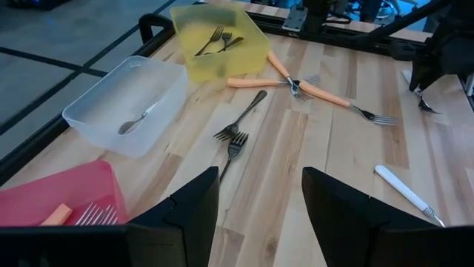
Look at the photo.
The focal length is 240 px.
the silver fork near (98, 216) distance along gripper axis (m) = 0.166
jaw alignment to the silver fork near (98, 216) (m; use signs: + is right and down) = (-0.200, +0.154)
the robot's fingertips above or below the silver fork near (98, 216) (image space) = above
